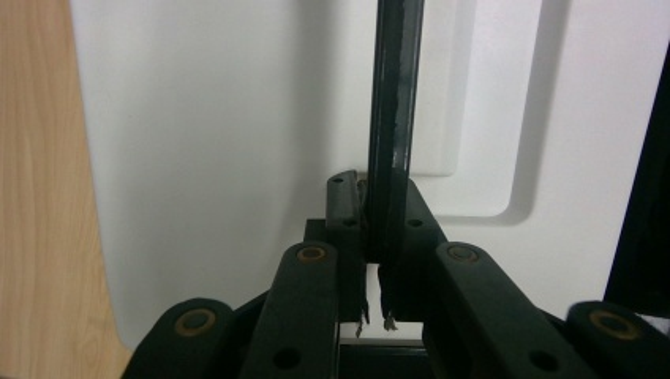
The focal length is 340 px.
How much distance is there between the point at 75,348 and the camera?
1.096 ft

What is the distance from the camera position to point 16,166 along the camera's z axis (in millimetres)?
308

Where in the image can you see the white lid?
(206, 158)

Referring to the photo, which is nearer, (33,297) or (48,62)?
(48,62)

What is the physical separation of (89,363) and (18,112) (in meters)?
0.246

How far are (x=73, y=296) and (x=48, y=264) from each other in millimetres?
38

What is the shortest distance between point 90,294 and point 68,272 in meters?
0.029

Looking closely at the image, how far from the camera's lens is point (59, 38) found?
0.291 m

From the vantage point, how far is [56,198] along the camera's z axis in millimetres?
312

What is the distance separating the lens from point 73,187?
1.020ft

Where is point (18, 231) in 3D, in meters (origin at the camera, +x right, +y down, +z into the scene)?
(-0.295, 0.039, 0.317)

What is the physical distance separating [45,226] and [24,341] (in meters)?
0.121

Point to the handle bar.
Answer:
(392, 119)

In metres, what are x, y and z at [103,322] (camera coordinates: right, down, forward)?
(-0.225, 0.129, 0.330)

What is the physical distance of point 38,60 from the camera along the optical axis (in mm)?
294

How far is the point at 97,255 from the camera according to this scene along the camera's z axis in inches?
12.61

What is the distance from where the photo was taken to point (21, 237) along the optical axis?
1.044ft

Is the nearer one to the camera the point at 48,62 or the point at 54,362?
the point at 48,62
